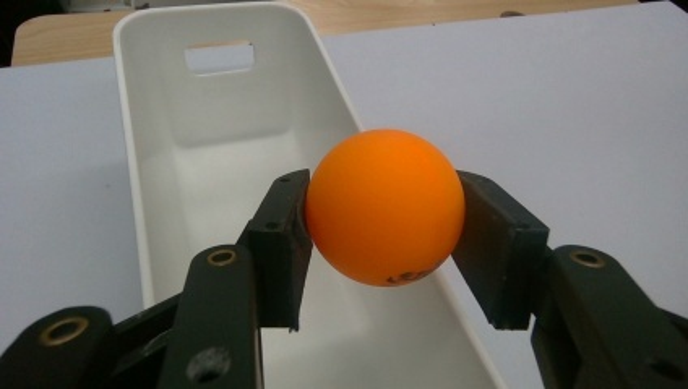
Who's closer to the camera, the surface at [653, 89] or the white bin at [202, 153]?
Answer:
The white bin at [202, 153].
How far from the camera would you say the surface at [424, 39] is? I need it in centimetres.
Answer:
About 38.0 centimeters.
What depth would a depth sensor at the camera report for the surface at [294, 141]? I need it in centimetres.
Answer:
About 27.0 centimeters.
